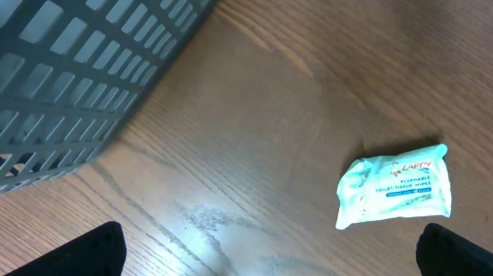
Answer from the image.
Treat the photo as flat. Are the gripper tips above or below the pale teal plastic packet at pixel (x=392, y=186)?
In the photo, the gripper tips are below the pale teal plastic packet at pixel (x=392, y=186).
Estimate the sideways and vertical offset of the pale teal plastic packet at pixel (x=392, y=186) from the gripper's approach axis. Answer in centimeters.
You'd move 13.6 centimeters right and 13.0 centimeters down.
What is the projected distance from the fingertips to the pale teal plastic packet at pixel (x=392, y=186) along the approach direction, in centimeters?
Looks like 20.6 centimeters.
